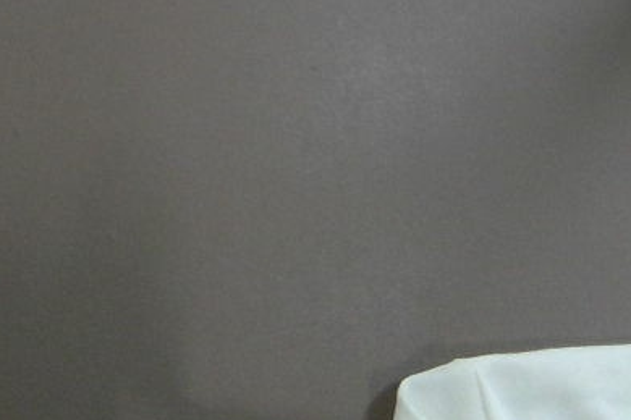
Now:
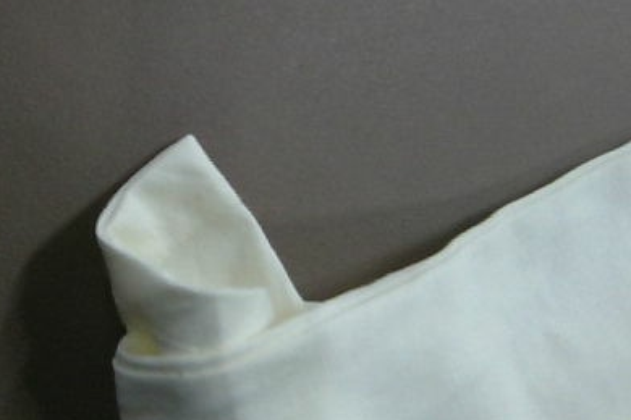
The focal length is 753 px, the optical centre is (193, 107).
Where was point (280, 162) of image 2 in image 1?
out of view
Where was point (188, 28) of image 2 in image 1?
out of view
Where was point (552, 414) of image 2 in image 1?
out of view
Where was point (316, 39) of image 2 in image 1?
out of view
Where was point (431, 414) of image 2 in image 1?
out of view
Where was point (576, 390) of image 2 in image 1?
out of view
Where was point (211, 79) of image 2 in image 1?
out of view
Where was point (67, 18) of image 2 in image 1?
out of view
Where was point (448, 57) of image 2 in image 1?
out of view
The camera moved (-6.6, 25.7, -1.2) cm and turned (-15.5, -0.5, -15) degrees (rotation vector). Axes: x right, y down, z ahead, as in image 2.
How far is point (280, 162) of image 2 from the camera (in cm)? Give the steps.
Same point in image 1: out of view, so can't triangulate
Depth: about 18.3 cm
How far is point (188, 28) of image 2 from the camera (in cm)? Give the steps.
Same point in image 1: out of view, so can't triangulate
Depth: about 17.9 cm
